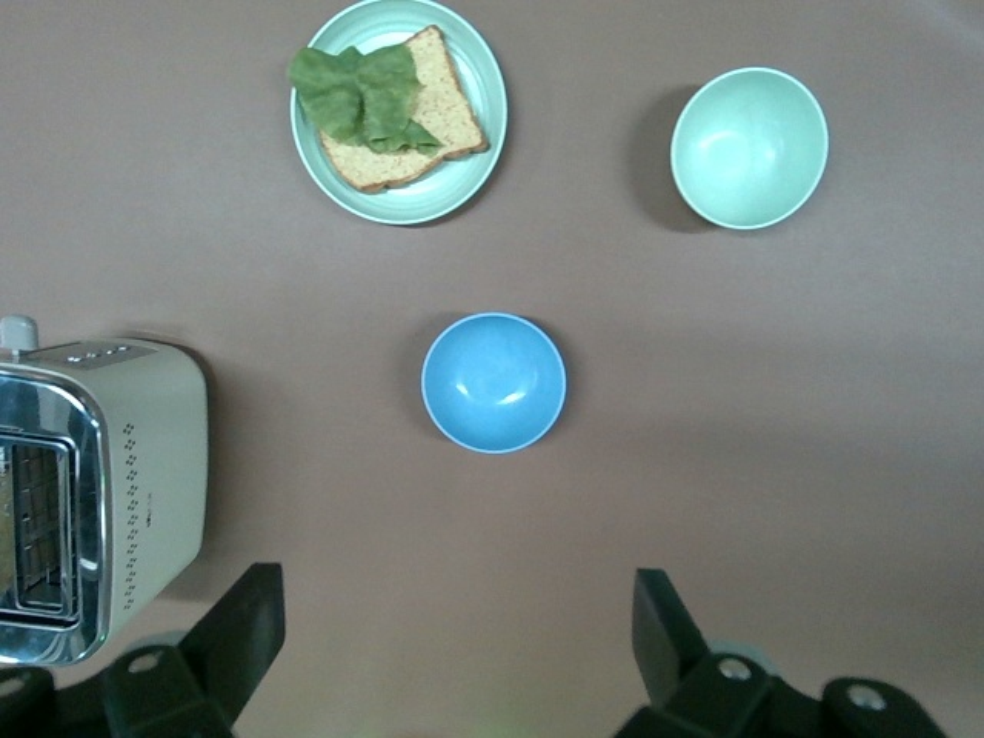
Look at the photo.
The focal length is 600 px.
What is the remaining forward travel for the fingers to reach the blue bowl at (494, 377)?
44.5 centimetres
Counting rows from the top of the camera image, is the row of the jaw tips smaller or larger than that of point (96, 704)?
smaller
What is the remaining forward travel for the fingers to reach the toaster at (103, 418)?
29.0 centimetres
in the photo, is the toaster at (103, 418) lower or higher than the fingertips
higher
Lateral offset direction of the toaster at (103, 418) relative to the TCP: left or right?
left
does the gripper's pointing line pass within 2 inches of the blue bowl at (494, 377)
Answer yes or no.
yes
